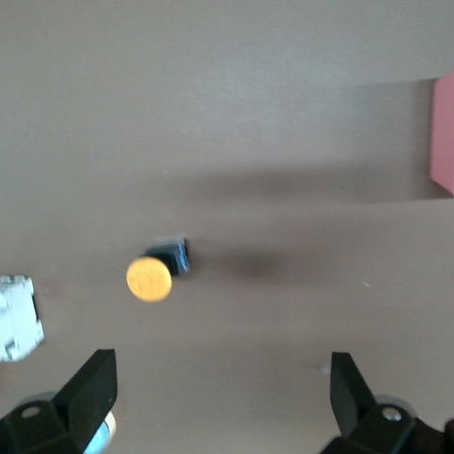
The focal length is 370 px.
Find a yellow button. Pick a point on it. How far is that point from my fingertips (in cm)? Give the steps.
Where the fingertips would meet: pixel (227, 361), depth ≈ 16.4 cm
Yellow button: pixel (148, 276), depth ≈ 31.1 cm
Ahead = object depth - fingertip depth = 31.1 - 16.4 = 14.7 cm
Right of the fingertips ≈ -7.6 cm
Down from the fingertips ≈ -1.9 cm
Total distance = sqrt(ahead^2 + right^2 + down^2) = sqrt(14.7^2 + (-7.6)^2 + (-1.9)^2) = 16.7 cm
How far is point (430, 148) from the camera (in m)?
0.347
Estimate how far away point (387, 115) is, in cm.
34.2
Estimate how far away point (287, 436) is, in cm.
43.9
